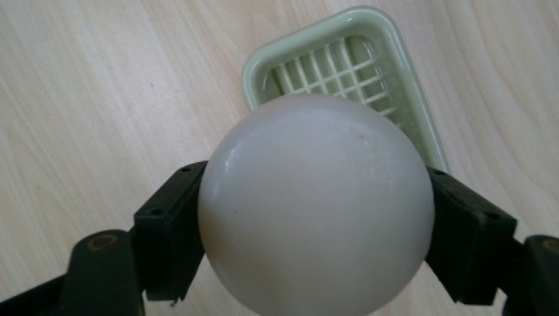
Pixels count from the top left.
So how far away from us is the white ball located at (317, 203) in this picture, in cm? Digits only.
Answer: 7.2
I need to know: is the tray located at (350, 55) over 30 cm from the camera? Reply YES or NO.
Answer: NO
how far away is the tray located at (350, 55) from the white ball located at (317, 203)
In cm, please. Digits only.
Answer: 10.9
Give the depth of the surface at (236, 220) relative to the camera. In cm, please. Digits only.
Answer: 7.5
